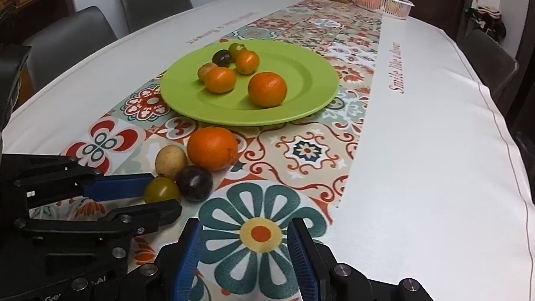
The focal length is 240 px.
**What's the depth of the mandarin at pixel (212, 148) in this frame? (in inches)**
Somewhere near 7.1 inches.

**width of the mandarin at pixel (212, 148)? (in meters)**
Probably around 0.040 meters.

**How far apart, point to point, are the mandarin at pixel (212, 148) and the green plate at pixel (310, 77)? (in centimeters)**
Around 18.0 centimeters, point to point.

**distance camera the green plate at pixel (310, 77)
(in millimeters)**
It's roughly 288 millimeters from the lens.

